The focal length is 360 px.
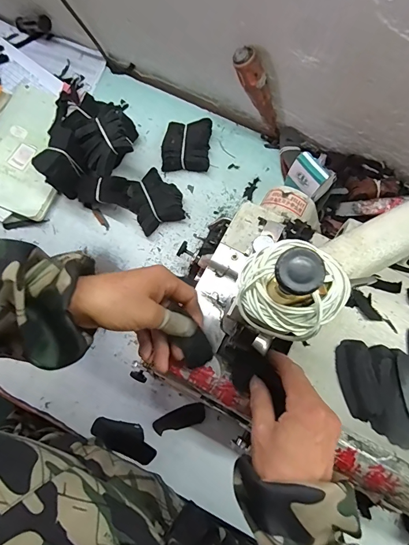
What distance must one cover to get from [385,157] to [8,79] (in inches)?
24.82

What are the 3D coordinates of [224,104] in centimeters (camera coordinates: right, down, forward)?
(3.3, -28.0, 60.5)

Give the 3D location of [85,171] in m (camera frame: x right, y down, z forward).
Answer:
(-0.180, -0.154, 0.553)

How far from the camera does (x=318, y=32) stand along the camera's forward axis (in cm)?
40.2

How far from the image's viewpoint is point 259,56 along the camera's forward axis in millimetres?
470

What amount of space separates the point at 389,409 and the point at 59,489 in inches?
11.87

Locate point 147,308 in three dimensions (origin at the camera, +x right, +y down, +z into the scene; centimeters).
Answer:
(-5.1, 3.1, 32.0)

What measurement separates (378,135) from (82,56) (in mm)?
512

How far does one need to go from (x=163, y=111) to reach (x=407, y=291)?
463mm

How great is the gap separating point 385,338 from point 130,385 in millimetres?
336

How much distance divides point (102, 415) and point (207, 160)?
40.9 cm

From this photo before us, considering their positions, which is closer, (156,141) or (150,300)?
(150,300)

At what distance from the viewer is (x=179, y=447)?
50.1cm

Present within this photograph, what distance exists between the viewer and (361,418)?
0.363 metres

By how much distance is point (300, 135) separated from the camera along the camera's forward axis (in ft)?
1.921

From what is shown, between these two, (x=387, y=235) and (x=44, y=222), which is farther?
(x=44, y=222)

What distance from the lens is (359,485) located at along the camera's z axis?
1.207ft

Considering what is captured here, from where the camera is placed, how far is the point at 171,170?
1.896 ft

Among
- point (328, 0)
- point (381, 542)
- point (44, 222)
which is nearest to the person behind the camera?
point (328, 0)

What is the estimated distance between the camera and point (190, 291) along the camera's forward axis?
1.186ft

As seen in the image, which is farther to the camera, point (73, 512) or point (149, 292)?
point (149, 292)

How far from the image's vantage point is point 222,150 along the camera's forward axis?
1.958 ft

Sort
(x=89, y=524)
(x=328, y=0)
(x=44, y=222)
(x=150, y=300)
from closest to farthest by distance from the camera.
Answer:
(x=89, y=524)
(x=150, y=300)
(x=328, y=0)
(x=44, y=222)
